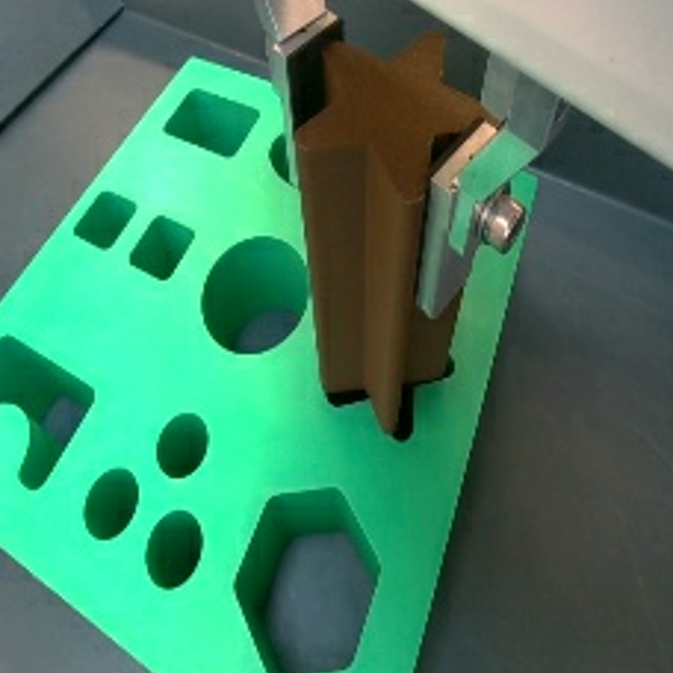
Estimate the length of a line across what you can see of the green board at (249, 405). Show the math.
Real size ~ 22.1 cm
Edges: (30, 263), (447, 533)
Apparent size = sqrt((447 - 30)**2 + (533 - 263)**2) = 497 px
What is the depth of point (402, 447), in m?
0.182
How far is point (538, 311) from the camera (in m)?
0.264
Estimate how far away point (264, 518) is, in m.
0.178
